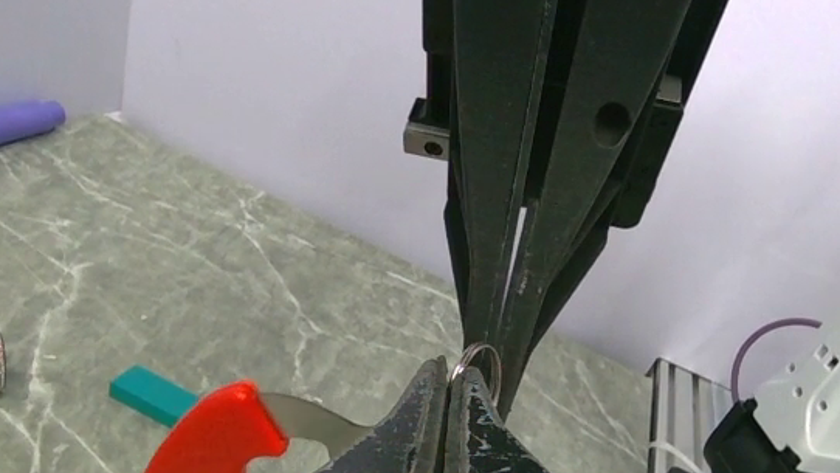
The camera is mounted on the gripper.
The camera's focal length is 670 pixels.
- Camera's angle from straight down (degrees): 63
